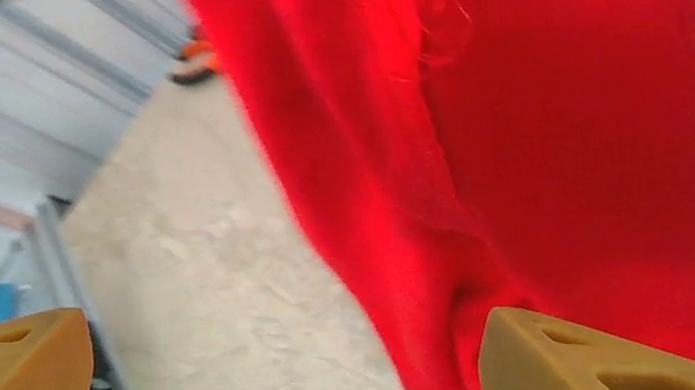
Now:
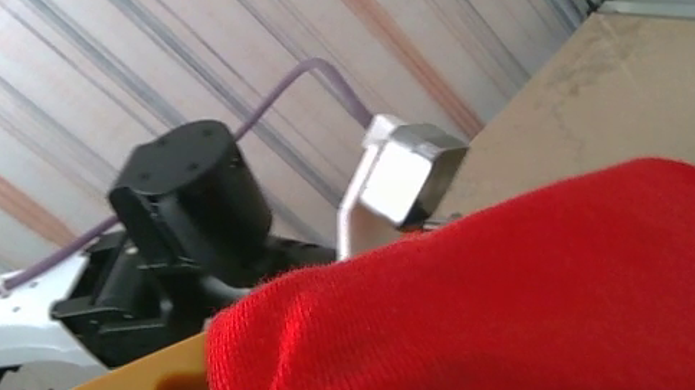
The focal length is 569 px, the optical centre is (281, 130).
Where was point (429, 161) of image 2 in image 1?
moved
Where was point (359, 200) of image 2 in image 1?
moved
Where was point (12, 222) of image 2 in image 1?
out of view
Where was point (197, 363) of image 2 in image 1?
on the gripper
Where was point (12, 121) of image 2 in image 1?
out of view
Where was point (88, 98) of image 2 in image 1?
out of view
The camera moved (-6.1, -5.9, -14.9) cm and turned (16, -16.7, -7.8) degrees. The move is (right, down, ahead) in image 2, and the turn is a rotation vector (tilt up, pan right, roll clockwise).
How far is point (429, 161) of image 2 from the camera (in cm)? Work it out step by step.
Same point in image 1: it moved, so can't triangulate
Depth ≈ 24.6 cm
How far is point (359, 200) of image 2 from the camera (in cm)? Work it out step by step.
Same point in image 1: it moved, so can't triangulate
Depth ≈ 26.7 cm
